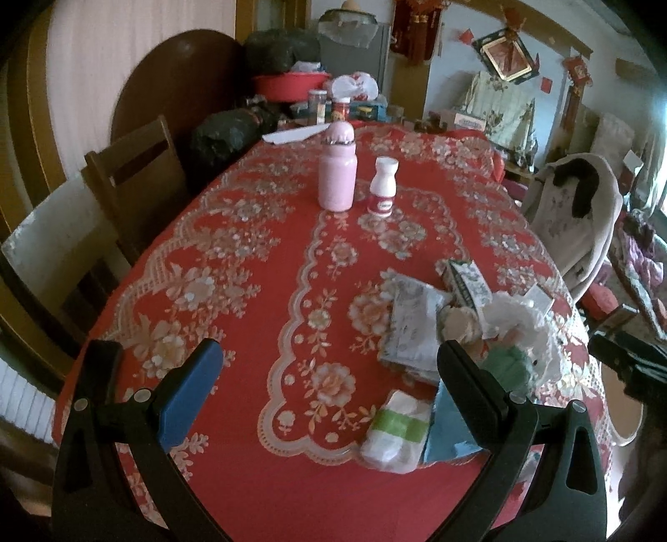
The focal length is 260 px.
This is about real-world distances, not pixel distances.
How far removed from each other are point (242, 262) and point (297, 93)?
1190 millimetres

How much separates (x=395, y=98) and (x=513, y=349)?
2.803 meters

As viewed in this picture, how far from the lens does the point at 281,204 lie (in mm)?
489

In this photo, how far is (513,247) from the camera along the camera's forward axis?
1.461ft

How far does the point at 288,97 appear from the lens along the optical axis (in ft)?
3.680

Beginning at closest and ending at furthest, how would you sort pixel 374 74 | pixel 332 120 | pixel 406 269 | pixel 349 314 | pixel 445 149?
pixel 349 314
pixel 406 269
pixel 445 149
pixel 332 120
pixel 374 74

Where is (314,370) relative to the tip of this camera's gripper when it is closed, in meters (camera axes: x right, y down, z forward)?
(-0.016, 0.069, 0.129)

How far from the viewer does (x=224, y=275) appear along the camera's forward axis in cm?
34.9

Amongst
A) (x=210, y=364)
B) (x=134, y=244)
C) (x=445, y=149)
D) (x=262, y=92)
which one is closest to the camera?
(x=210, y=364)

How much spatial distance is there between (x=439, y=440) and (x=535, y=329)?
0.148 meters

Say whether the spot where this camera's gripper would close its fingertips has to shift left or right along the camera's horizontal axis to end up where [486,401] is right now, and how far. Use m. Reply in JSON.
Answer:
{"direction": "right", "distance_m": 0.053}

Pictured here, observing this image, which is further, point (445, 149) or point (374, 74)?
point (374, 74)

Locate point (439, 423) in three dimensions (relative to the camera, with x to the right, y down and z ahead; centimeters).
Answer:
(10.4, 14.3, 19.9)

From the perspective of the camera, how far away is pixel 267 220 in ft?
1.473

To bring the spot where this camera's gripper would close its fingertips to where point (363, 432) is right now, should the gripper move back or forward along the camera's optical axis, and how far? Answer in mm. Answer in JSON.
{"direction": "forward", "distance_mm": 83}

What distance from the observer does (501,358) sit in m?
0.212

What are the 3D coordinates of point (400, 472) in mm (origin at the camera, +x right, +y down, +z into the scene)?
(63, 178, 172)

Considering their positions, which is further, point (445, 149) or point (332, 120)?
point (332, 120)

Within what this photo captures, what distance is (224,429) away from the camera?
20.4 centimetres

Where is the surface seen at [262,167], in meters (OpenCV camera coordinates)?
(-0.181, -0.280, 0.626)

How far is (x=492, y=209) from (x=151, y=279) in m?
0.753

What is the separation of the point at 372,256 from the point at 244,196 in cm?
31.0

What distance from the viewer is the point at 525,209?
3.181 feet

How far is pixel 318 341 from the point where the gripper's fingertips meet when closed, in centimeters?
16.2

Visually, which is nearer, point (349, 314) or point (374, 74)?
point (349, 314)

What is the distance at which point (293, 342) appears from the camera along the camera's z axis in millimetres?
283

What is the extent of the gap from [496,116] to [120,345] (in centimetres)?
321.5
